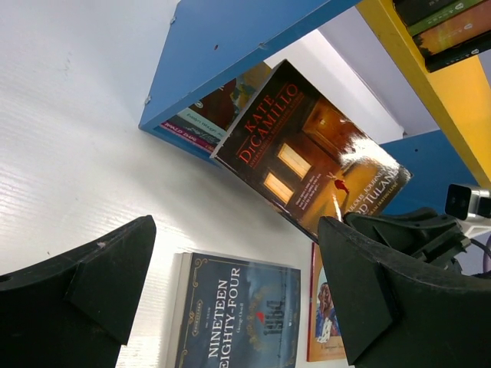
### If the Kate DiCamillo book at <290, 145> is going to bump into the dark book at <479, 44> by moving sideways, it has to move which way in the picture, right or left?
Right.

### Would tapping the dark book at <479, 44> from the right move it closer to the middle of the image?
Yes.

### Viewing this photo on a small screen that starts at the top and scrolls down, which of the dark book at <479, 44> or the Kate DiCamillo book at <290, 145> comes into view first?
The dark book.

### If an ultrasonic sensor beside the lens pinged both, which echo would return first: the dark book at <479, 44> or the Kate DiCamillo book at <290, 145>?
The dark book.

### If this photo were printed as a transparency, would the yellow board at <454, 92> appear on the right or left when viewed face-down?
Left.

